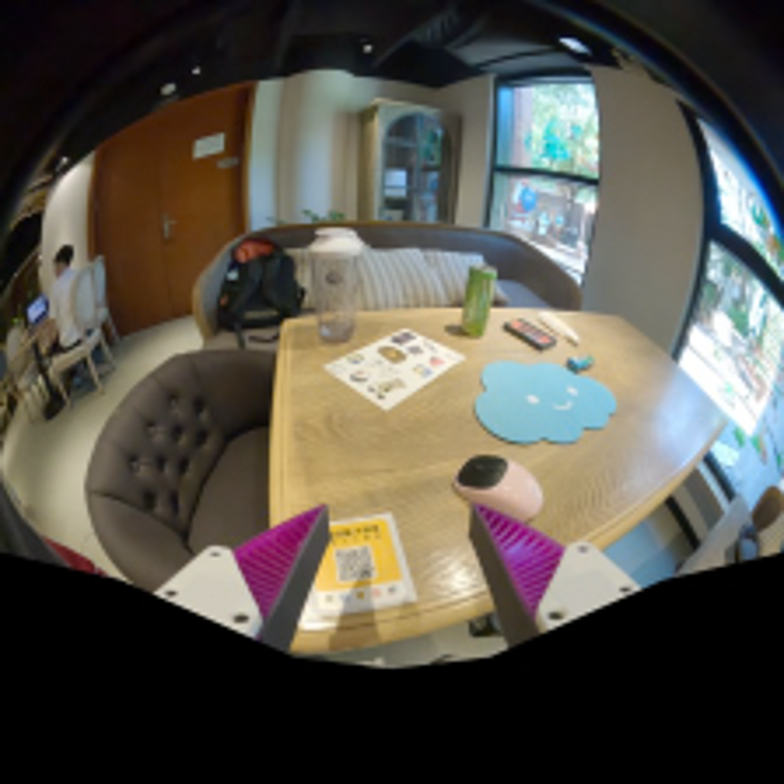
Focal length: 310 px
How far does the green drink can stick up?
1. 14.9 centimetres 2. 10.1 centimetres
1.

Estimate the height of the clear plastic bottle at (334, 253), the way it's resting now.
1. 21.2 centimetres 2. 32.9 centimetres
1.

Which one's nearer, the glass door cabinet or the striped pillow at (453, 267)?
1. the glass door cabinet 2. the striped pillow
2.

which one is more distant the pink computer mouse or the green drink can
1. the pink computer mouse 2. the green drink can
2.

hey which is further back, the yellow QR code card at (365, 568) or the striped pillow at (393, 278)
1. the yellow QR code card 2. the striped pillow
2.

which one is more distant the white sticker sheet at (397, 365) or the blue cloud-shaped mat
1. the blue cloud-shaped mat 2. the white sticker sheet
2.

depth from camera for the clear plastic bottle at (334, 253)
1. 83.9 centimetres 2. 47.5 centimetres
2.

